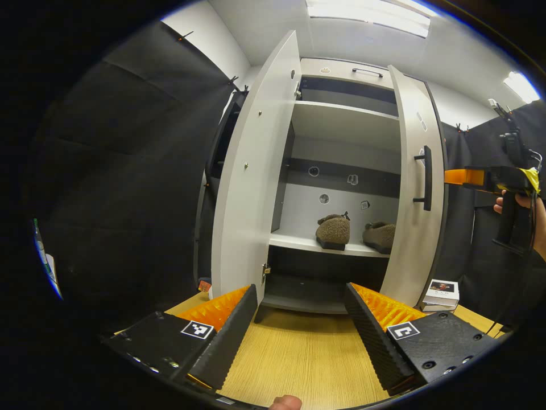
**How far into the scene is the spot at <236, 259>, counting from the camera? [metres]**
0.251 metres

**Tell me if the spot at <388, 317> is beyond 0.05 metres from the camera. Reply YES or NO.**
YES

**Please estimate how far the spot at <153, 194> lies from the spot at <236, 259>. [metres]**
0.681 metres

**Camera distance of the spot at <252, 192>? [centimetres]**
29.1 centimetres

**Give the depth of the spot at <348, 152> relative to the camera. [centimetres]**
67.2 centimetres

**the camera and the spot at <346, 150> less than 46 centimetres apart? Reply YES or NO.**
NO

